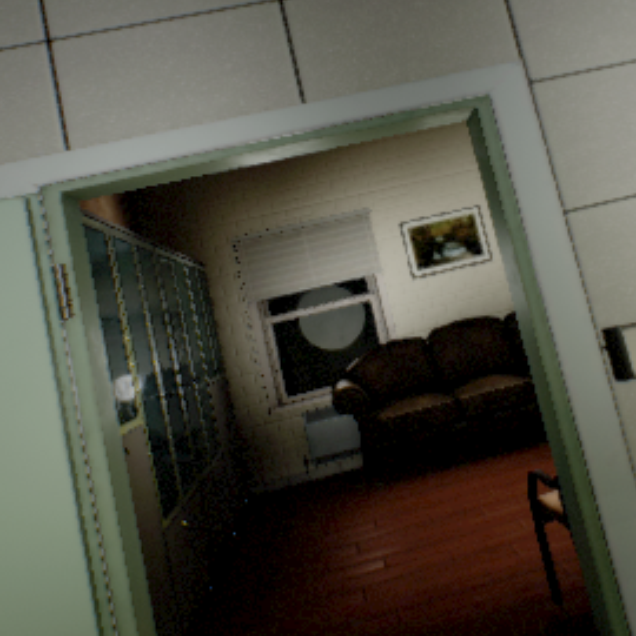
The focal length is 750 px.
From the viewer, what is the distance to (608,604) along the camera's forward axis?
259 cm

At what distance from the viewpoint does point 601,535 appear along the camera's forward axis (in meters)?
2.59

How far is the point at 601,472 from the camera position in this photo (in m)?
2.56

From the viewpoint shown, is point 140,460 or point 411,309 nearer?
point 140,460

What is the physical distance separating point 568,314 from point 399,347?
4.59 m

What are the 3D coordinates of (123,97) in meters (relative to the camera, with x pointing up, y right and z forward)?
(0.78, -0.67, 2.60)

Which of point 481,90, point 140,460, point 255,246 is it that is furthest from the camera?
point 255,246

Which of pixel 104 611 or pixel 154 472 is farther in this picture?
pixel 154 472

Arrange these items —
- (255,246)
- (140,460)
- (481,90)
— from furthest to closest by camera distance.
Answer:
(255,246) > (140,460) > (481,90)

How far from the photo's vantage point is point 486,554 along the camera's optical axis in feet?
14.2

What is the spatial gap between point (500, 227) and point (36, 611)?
6.23 feet

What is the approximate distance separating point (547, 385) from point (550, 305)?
27 centimetres

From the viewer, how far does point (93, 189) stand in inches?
105

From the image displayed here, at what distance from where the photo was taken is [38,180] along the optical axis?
2.58 m

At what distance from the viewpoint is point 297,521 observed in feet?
20.2

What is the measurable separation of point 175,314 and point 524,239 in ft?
11.1

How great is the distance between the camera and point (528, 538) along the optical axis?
439 cm

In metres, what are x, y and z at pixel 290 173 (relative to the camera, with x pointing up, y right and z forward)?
(1.51, -0.26, 7.59)

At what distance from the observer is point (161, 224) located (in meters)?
7.61

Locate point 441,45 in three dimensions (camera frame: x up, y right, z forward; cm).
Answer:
(99, 45, 259)

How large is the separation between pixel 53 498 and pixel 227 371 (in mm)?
5100

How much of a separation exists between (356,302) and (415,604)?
4.06 metres

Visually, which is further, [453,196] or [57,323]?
[453,196]
